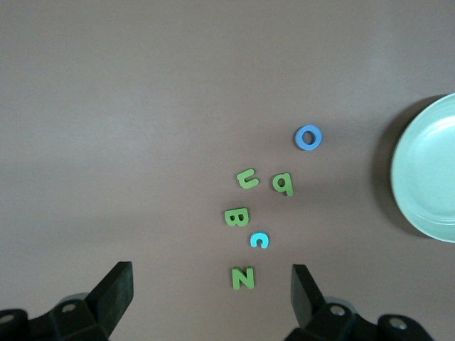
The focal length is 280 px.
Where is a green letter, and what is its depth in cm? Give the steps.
Location: (239, 277)
Endpoints: (233, 279), (253, 277)
Apparent size = sqrt((253 - 233)^2 + (279 - 277)^2) = 20 px
True size ≈ 2.9 cm
Distance from the camera = focal length * true size / apparent size = 280 * 2.9 / 20 = 40.6 cm
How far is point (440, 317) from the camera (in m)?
0.41
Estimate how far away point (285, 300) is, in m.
0.40
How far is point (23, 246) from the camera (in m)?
0.39
